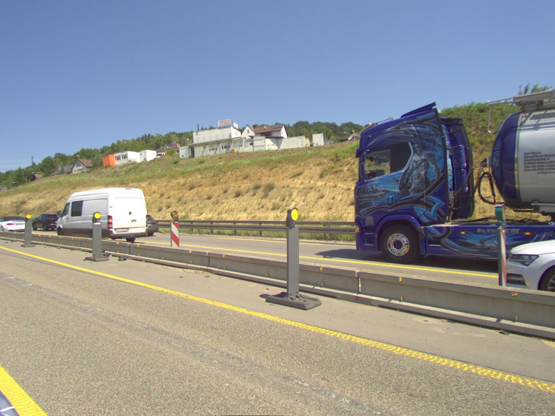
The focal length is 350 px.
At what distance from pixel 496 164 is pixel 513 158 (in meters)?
0.35

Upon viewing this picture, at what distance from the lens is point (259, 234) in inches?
749

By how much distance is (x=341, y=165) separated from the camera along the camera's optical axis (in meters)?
26.2

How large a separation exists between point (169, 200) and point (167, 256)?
26.8 m

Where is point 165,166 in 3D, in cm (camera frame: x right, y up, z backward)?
(-2153, 775, -6513)

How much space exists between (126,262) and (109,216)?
5417 mm

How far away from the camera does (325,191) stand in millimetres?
24069

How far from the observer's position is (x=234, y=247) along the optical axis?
14.3 m

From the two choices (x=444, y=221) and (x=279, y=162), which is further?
(x=279, y=162)

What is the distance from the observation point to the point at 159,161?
69236 millimetres

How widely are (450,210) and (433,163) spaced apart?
1200 mm

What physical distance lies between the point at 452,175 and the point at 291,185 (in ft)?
61.1

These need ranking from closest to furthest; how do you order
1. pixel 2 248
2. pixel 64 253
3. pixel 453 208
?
pixel 453 208, pixel 64 253, pixel 2 248

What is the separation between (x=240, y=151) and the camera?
72.6 meters

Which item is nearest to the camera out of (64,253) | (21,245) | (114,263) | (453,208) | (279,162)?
(453,208)

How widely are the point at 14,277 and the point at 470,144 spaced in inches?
438

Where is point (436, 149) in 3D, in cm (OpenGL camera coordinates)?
(391, 139, -885)

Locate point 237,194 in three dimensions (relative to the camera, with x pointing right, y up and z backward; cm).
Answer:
(-343, 110, -2918)

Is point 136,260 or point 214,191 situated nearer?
point 136,260

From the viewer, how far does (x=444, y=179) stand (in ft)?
28.5

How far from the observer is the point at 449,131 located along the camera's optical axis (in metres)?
8.66

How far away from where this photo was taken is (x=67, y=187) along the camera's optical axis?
61.0 meters

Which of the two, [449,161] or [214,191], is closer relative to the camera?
[449,161]
